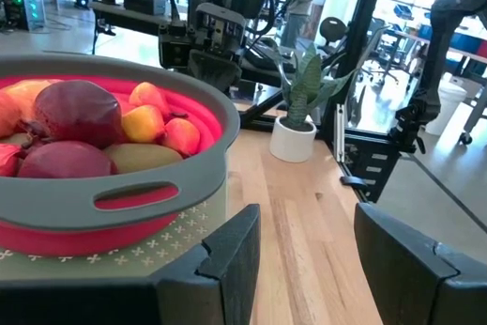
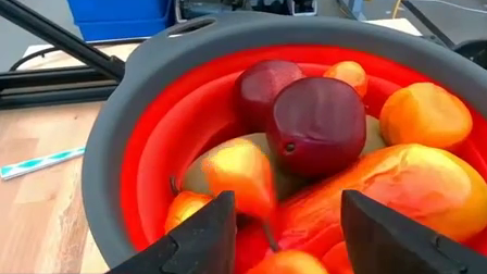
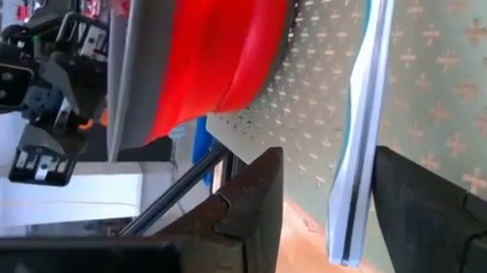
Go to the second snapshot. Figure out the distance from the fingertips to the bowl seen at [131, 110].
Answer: 0.099 meters
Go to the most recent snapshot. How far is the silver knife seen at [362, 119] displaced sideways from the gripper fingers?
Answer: Right by 0.012 meters
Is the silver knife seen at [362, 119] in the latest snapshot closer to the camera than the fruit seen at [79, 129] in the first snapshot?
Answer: Yes
